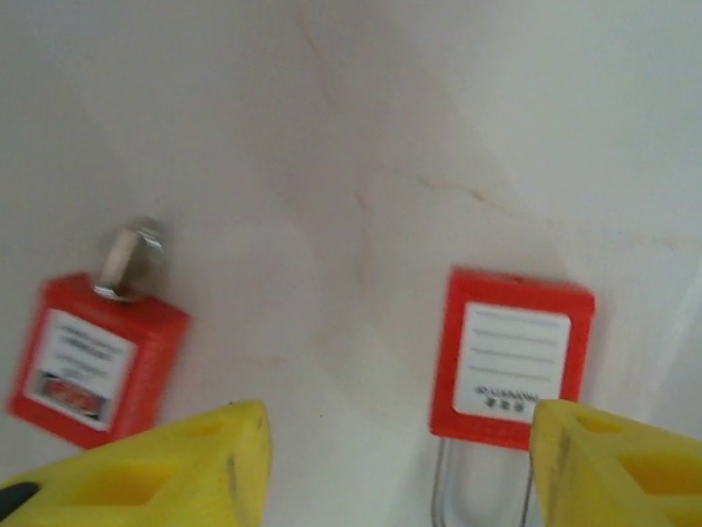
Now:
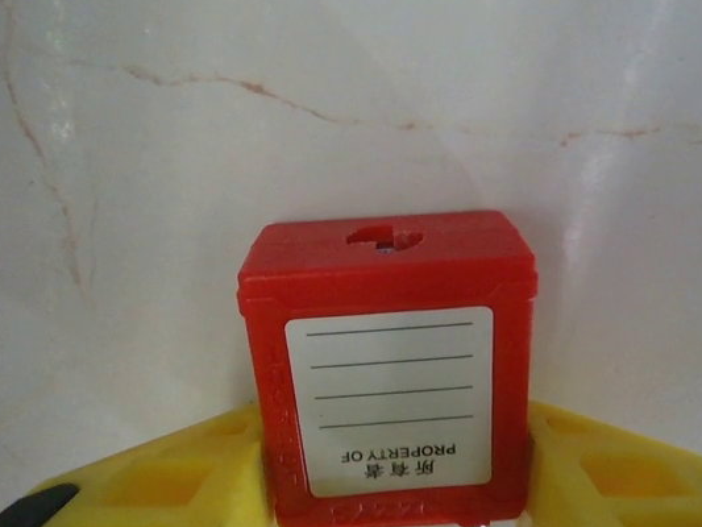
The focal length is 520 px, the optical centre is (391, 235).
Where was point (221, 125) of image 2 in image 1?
[456, 212]
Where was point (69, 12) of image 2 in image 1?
[399, 151]
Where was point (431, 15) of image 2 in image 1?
[569, 173]
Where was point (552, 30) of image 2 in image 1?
[630, 187]
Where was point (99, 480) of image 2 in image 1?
on the gripper
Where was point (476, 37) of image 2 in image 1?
[590, 186]
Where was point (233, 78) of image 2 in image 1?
[467, 190]
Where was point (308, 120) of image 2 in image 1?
[500, 215]
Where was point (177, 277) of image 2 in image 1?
[412, 287]
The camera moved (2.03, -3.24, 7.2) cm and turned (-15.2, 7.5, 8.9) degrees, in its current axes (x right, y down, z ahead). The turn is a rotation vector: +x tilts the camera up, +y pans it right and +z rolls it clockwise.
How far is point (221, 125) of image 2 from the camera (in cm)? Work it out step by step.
Same point in image 1: (456, 212)
Lens distortion: small
With the camera's turn undone = (456, 212) rotated by (15.2, -7.5, -8.9) degrees = (373, 65)
Shift in x = 373 - 221 = 152 px
Pixels from centre = 373 - 391 = -18 px
Depth = (focal length * move right - pixels from centre * move ahead) / shift = (520 * 2.03 - (-18) * 7.2) / 152 = (1055.6 - (-129.6)) / 152 = 1185.2 / 152 = 7.8 cm
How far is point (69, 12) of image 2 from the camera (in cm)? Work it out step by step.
Same point in image 1: (399, 151)
Lens distortion: small
With the camera's turn undone = (399, 151) rotated by (15.2, -7.5, -8.9) degrees = (302, 4)
Shift in x = 302 - 69 = 233 px
Pixels from centre = 302 - 391 = -89 px
Depth = (focal length * move right - pixels from centre * move ahead) / shift = (520 * 2.03 - (-89) * 7.2) / 233 = (1055.6 - (-640.8)) / 233 = 1696.4 / 233 = 7.3 cm
